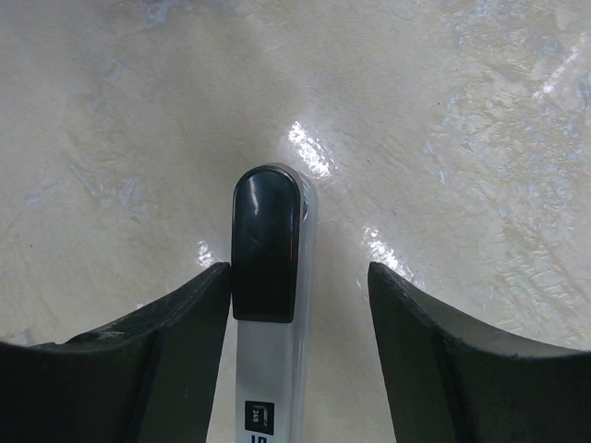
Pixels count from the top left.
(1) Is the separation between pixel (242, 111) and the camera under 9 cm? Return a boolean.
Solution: False
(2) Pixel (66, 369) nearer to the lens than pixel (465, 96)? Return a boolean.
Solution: True
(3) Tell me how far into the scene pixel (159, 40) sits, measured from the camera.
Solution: ~20.8 cm
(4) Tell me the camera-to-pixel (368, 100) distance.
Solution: ~20.2 cm
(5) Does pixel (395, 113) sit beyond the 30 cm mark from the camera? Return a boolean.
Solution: False
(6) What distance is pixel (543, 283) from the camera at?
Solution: ~19.4 cm
